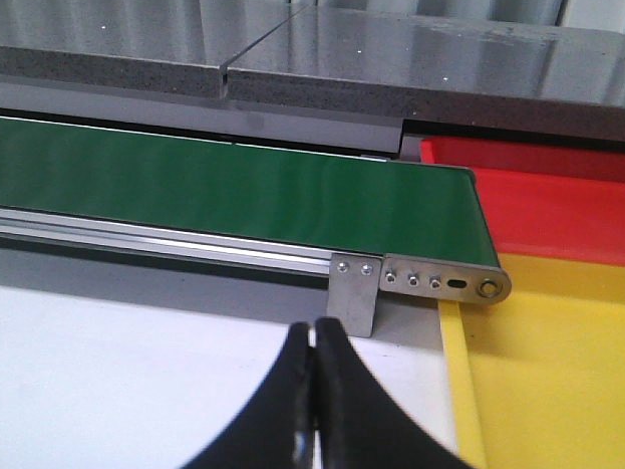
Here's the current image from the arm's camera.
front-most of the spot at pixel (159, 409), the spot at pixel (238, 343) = spot at pixel (159, 409)
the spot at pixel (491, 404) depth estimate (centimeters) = 30
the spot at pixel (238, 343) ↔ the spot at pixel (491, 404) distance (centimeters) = 17
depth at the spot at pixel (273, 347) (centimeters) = 34
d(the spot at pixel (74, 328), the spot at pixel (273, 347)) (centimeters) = 14
